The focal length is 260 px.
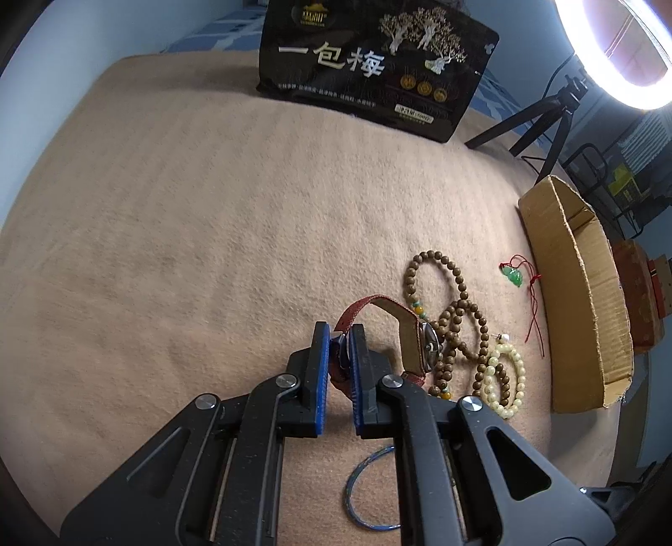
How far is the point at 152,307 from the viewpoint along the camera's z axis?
13.0 centimetres

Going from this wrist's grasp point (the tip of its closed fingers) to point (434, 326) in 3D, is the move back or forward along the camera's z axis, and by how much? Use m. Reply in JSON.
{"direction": "forward", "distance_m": 0.034}

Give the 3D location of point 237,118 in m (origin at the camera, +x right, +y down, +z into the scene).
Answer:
(-0.097, -0.144, 0.211)

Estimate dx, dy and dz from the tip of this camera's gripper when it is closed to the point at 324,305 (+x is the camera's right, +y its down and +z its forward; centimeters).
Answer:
(-0.8, -1.0, 2.9)

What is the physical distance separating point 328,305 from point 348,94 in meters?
0.225

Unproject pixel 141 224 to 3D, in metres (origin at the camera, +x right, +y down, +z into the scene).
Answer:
(-0.142, -0.030, 0.148)

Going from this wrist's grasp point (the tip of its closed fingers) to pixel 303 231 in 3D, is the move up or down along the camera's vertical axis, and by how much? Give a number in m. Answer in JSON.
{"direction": "up", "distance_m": 0.058}

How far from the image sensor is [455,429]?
60mm

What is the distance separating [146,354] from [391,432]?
0.464 feet

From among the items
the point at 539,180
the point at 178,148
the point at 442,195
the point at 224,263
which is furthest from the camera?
the point at 539,180

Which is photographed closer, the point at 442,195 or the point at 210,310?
the point at 210,310

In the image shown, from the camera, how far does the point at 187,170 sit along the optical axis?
6.86 inches

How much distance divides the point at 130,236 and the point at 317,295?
0.468 ft

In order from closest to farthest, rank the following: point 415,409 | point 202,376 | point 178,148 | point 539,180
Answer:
point 415,409 → point 202,376 → point 178,148 → point 539,180

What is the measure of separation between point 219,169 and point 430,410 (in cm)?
20.8

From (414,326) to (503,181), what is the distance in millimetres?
277

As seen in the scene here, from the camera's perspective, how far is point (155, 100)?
20.0 centimetres

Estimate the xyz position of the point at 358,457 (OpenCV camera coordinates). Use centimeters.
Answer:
(1.3, 11.5, 12.4)

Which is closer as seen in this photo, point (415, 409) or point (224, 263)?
point (415, 409)

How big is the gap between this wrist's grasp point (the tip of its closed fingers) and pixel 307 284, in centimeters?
4.3

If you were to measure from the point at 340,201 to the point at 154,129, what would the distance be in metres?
0.203

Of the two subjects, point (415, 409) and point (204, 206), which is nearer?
point (415, 409)

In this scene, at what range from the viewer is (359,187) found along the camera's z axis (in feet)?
0.680

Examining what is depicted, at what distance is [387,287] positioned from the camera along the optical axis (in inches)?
6.87

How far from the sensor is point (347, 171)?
211mm

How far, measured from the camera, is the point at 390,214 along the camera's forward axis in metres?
0.203

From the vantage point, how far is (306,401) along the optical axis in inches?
2.81
